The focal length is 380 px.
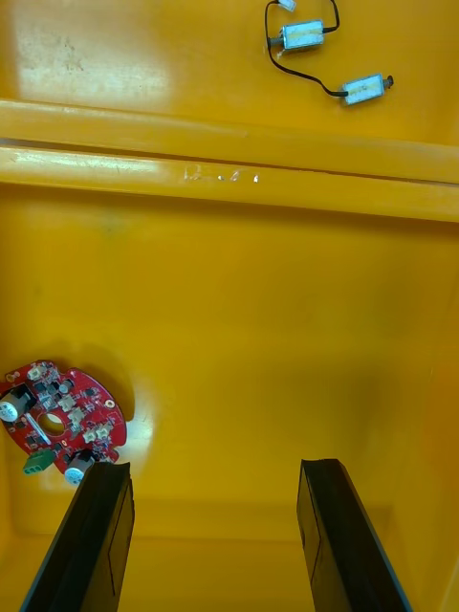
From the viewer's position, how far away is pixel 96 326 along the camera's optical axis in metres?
0.246

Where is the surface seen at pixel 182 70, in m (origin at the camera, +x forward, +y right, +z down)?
(0.202, -0.021, -0.123)

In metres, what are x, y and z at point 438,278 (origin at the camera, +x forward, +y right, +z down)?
(0.242, 0.141, -0.012)

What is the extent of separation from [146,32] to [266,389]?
0.744 feet

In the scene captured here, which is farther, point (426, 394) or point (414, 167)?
point (426, 394)

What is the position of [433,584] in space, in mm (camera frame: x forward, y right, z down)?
(251, 144, 194)

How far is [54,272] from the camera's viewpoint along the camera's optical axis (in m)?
0.235

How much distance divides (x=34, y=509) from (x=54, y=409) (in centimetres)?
10.3

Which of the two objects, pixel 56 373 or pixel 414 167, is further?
pixel 56 373

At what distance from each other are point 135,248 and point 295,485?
216 millimetres

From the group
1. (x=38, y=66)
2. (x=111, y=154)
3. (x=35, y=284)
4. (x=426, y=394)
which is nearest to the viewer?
(x=111, y=154)

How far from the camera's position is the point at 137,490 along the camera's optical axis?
0.286 meters

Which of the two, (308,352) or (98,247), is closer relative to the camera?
(98,247)

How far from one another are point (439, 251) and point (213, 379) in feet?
0.553

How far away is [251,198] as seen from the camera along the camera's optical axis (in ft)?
0.528

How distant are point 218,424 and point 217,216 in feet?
0.480

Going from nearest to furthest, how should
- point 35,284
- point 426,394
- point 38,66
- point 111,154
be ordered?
point 111,154
point 38,66
point 35,284
point 426,394

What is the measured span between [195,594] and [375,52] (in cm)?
37.2

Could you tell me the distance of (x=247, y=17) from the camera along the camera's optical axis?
7.69 inches

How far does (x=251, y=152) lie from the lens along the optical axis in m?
0.156

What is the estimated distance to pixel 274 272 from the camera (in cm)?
23.8

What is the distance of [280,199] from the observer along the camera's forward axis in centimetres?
16.1

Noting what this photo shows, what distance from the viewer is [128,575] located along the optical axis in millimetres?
278
